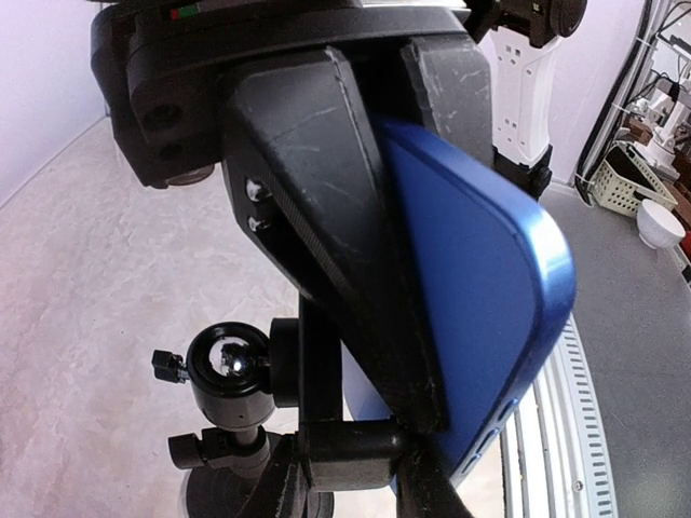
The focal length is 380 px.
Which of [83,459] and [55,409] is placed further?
[55,409]

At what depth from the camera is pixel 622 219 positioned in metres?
0.665

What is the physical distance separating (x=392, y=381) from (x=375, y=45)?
64 millimetres

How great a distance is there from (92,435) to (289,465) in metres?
0.292

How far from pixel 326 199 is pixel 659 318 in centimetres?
65.3

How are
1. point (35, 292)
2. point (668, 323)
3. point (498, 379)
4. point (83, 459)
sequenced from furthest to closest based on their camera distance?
point (668, 323)
point (35, 292)
point (83, 459)
point (498, 379)

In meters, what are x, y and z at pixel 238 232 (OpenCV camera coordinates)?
(-0.134, -0.034, 0.457)

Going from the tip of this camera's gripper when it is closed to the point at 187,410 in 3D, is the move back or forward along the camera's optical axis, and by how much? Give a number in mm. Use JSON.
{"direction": "forward", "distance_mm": 196}

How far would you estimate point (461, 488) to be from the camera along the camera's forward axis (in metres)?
0.275

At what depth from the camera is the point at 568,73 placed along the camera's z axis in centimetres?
56.9

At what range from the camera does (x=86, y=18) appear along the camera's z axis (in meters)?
0.505

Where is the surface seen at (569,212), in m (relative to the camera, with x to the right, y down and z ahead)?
(0.420, -0.090, 0.632)

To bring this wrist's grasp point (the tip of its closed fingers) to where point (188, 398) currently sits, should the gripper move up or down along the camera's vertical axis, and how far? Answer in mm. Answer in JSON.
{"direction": "down", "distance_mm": 70}

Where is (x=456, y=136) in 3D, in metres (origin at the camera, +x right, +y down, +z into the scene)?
(0.020, -0.023, 0.066)

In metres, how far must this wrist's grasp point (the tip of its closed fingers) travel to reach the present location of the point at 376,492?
0.220

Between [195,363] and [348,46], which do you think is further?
[195,363]

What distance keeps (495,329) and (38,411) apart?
383 mm

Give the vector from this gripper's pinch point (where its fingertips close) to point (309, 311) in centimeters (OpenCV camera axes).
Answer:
(-1.2, -3.6, 1.1)

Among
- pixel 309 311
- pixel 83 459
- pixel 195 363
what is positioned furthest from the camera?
pixel 83 459

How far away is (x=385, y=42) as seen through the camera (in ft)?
0.208

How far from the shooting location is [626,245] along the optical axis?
593 mm

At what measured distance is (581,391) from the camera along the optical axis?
14.03 inches

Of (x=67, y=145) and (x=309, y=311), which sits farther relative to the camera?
(x=67, y=145)

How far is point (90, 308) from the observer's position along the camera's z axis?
33.9cm

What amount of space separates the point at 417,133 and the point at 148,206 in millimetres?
495

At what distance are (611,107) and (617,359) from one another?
0.498 meters

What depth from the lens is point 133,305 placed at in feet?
1.161
